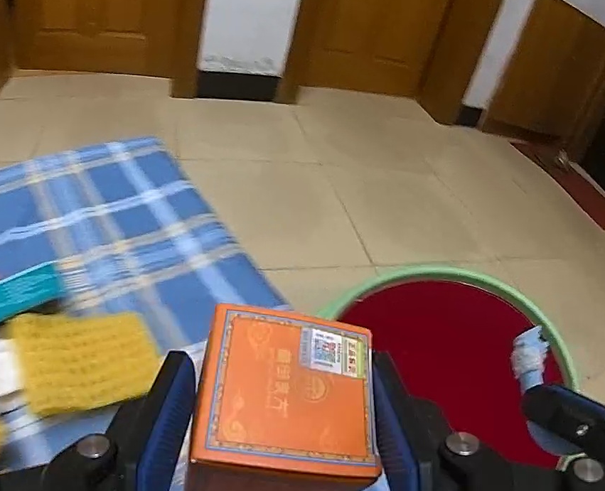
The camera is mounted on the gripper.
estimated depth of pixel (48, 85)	5.2 ft
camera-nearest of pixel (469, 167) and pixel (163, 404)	pixel (163, 404)
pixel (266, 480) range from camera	0.3 ft
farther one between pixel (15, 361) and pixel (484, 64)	pixel (484, 64)
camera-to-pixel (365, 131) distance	6.0 ft
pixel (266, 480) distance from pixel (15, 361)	0.6 ft
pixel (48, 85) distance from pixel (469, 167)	6.3 ft
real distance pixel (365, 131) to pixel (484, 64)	2.7 ft
